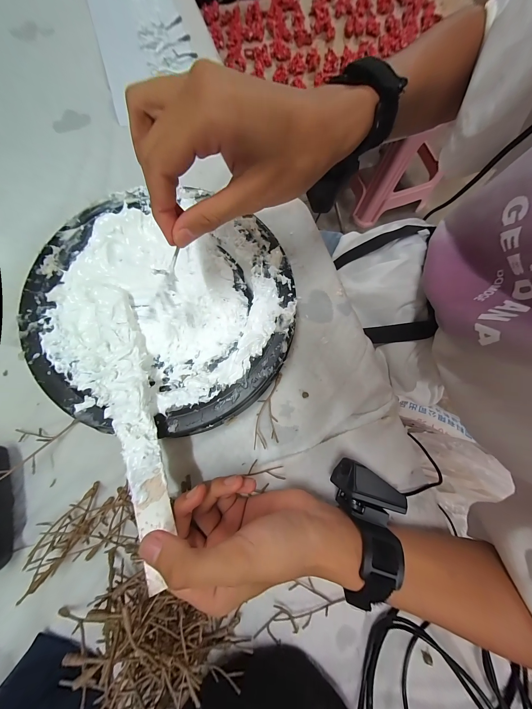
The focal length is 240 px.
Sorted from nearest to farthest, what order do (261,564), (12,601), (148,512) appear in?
(261,564) < (148,512) < (12,601)

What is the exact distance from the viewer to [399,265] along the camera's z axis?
1.191ft

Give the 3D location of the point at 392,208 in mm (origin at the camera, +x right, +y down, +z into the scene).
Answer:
(593, -684, 1122)

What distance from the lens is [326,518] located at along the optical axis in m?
0.193

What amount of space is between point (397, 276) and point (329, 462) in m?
0.282

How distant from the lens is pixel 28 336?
23.4 cm

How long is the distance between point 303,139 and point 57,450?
1.142ft

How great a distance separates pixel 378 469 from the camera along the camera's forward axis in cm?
25.7

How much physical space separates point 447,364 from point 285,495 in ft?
0.799

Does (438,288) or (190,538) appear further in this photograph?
(438,288)

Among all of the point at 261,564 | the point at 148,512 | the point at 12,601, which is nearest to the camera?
the point at 261,564

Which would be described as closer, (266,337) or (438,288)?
(266,337)

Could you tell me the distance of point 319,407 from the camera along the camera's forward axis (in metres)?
0.264

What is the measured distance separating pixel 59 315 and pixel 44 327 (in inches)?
0.66

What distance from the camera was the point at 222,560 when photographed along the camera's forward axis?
145mm

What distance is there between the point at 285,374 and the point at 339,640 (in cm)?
25.4

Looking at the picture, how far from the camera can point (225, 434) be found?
25.5cm

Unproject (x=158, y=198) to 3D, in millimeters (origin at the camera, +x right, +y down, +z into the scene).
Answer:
(-71, -104, 159)

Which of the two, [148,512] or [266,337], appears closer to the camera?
[148,512]

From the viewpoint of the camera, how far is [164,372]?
0.806 ft

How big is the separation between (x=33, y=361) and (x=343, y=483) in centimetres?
31.3

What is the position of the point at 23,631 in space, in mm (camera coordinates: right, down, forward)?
(-210, 240, 207)

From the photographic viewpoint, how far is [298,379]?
0.897ft
